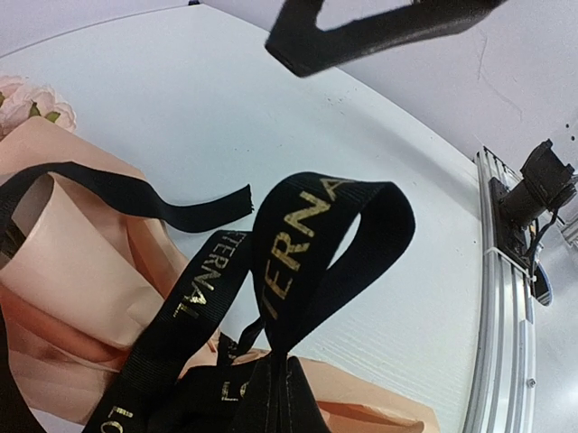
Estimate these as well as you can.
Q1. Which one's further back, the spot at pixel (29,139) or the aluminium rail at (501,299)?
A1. the aluminium rail at (501,299)

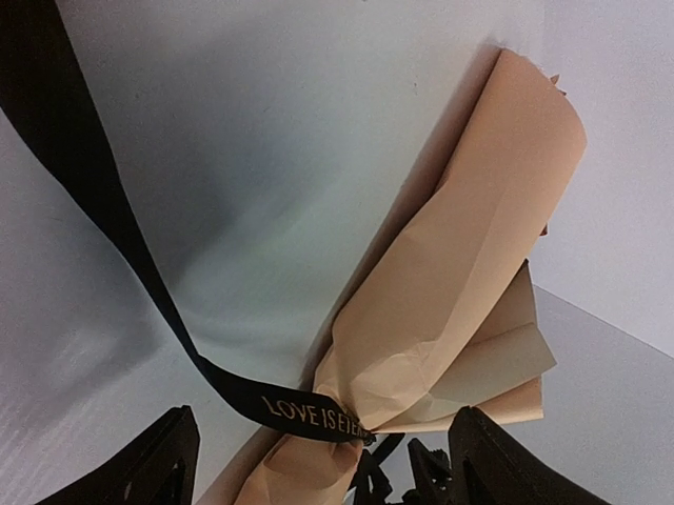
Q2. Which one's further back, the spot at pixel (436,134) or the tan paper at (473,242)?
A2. the spot at pixel (436,134)

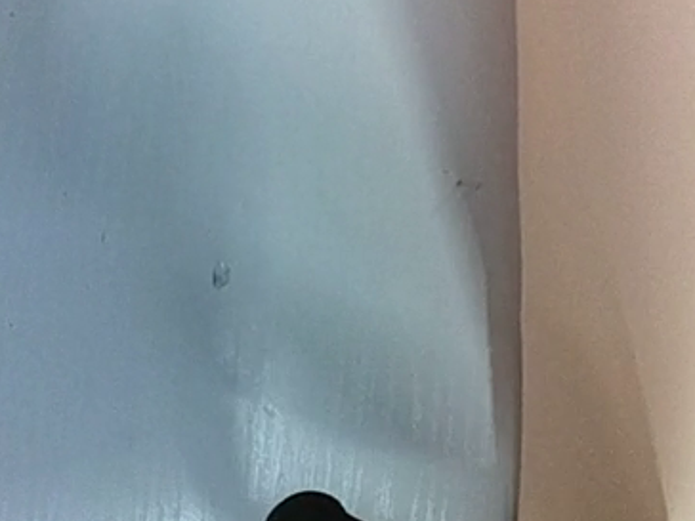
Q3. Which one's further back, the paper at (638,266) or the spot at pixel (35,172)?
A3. the spot at pixel (35,172)

